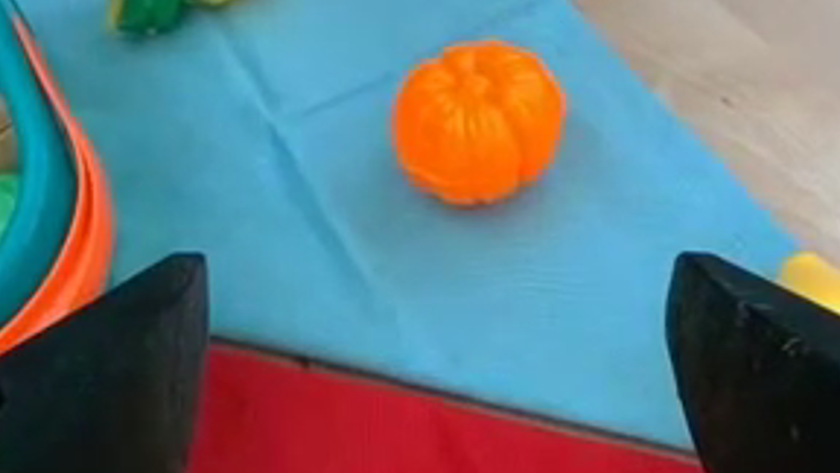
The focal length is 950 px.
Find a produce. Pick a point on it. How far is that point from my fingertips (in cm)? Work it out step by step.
Where the fingertips would meet: at (446, 306), depth ≈ 11.0 cm
Produce: at (476, 127), depth ≈ 27.3 cm
Ahead = object depth − fingertip depth = 27.3 − 11.0 = 16.3 cm
Right of the fingertips ≈ 2.4 cm
Down from the fingertips ≈ -2.3 cm
Distance = √(ahead² + right² + down²) = √(16.3² + 2.4² + (-2.3)²) = 16.6 cm
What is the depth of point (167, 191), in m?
0.326
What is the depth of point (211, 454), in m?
0.260
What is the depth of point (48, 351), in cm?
7.6
